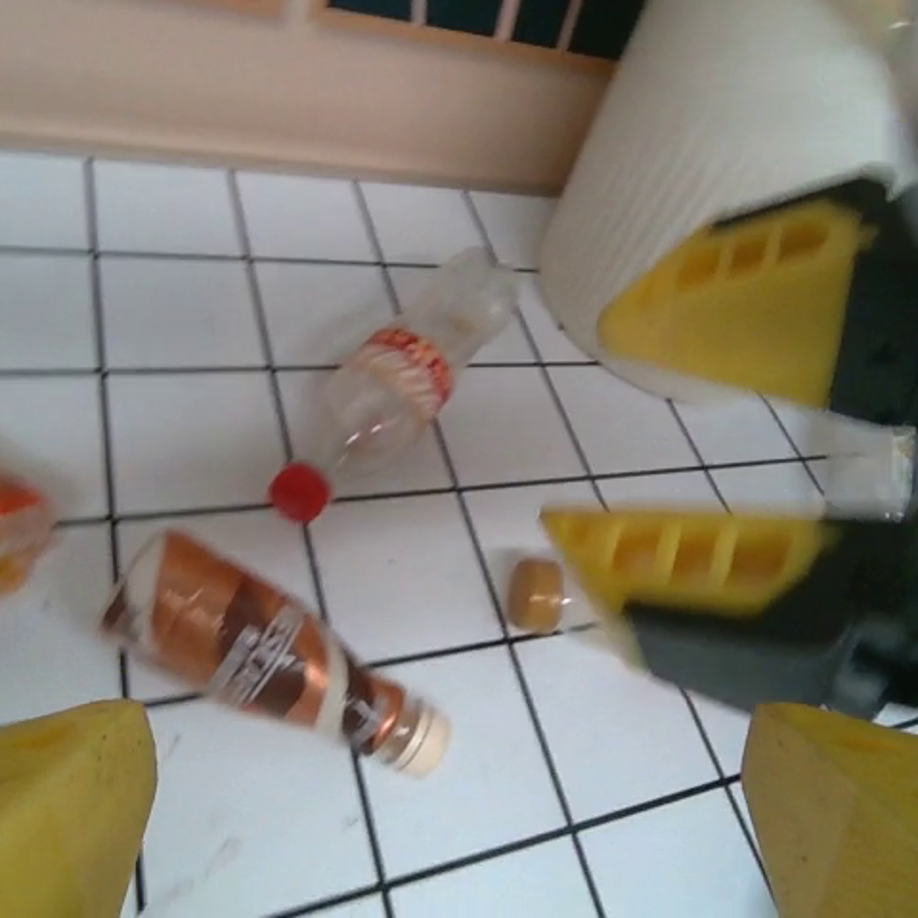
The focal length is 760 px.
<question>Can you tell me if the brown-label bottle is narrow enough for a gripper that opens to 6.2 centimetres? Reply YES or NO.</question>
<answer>YES.</answer>
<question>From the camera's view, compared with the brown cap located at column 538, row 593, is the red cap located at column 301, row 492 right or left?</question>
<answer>left</answer>
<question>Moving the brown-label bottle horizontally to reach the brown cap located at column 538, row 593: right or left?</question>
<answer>right</answer>
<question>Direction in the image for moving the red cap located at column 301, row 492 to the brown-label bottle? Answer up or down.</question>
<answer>down</answer>
